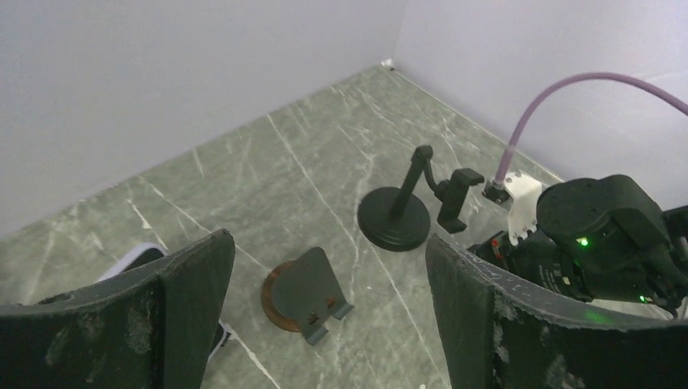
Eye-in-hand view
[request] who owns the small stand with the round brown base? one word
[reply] unknown
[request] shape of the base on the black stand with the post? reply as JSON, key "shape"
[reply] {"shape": "round"}
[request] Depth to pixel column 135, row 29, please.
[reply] About 16.0 inches
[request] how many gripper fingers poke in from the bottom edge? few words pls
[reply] two fingers
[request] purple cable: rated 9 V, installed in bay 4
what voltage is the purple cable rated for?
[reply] The purple cable is rated for 9 V.
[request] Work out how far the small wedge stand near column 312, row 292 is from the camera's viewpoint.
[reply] About 15.8 inches
